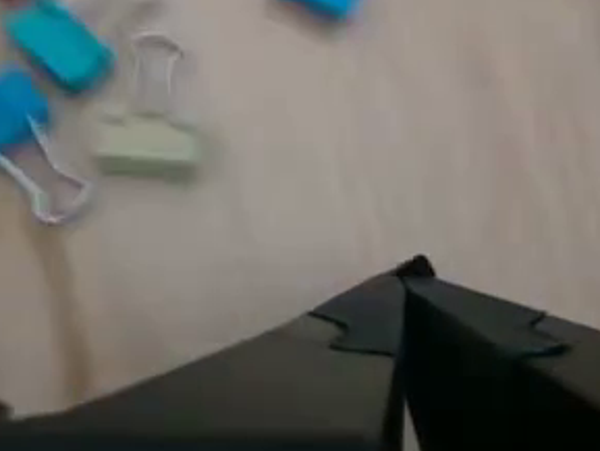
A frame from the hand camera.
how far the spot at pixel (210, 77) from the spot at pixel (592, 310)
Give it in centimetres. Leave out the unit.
8.0
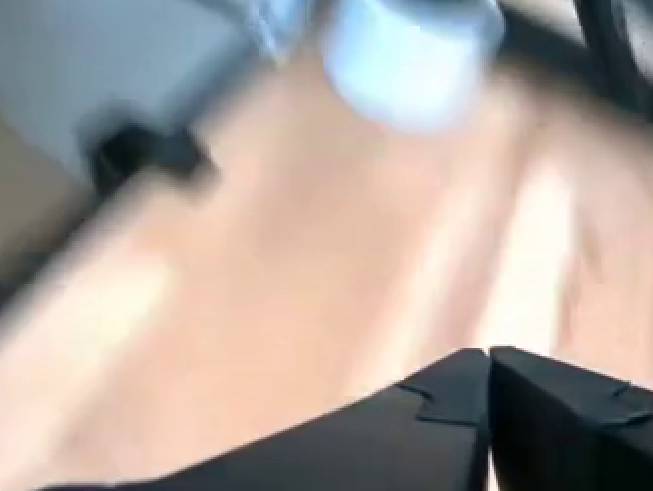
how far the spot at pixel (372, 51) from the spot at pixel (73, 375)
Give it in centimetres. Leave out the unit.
23.9
